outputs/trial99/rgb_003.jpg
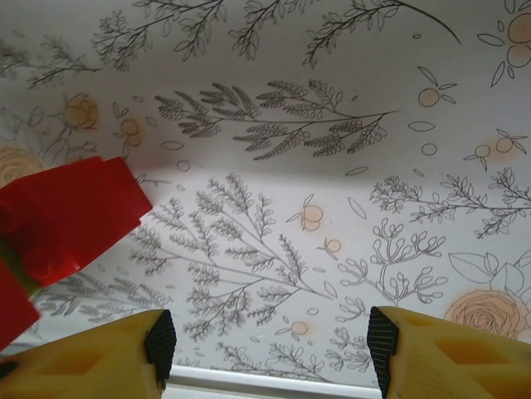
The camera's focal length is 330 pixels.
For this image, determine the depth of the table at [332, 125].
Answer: Around 5.8 inches.
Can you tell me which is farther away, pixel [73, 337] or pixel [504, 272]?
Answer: My answer is pixel [504, 272].
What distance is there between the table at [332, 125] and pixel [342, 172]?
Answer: About 0.9 inches apart.
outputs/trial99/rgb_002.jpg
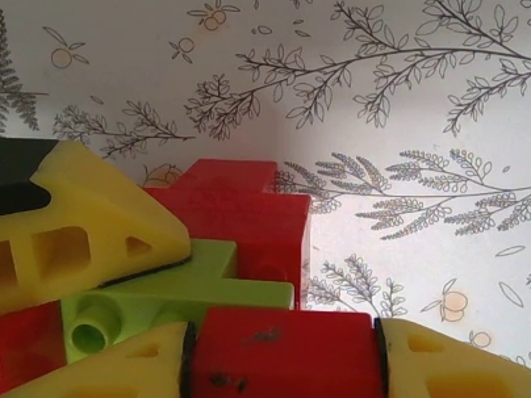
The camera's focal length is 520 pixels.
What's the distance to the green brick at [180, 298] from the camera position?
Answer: About 4.1 inches.
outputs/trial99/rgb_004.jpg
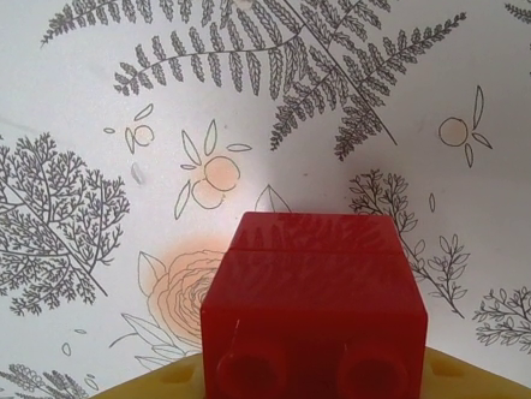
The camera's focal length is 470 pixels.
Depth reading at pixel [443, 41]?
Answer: It's roughly 4.7 inches from the lens.
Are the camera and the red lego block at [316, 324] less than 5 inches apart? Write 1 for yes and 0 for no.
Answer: 1
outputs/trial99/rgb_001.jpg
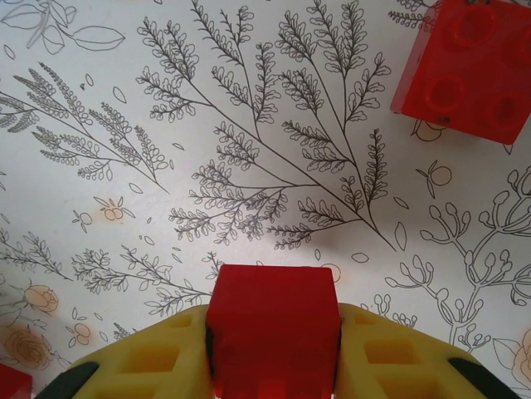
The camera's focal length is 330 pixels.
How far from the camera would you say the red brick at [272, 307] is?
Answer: Roughly 3.1 inches.
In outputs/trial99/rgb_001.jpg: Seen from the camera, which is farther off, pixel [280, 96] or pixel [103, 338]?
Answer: I'd go with pixel [103, 338].
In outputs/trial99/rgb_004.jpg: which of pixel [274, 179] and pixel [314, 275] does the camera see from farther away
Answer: It would be pixel [274, 179].
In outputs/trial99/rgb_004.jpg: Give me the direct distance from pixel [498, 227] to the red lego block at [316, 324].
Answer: Straight line: 3.5 inches.
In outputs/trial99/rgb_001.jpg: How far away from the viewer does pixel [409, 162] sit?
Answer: It's about 4.4 inches away.
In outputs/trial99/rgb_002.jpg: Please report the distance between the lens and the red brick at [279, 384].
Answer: Estimated at 3.3 inches.
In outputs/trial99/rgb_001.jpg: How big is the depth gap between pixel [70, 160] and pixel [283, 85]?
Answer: Roughly 0.9 inches.
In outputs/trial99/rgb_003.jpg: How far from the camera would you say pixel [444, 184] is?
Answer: 5.9 inches from the camera.
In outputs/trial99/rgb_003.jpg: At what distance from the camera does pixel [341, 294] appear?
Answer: The camera is 6.9 inches from pixel [341, 294].
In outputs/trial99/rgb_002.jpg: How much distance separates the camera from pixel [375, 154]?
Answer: Around 7.7 inches.
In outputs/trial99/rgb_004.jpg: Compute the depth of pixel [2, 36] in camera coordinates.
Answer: Approximately 5.1 inches.
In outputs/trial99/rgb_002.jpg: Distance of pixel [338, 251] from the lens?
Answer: 8.3 inches from the camera.
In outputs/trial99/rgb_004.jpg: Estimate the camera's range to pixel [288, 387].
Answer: It's roughly 3.0 inches from the lens.
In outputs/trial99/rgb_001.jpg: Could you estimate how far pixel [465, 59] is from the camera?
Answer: The camera is 3.2 inches from pixel [465, 59].
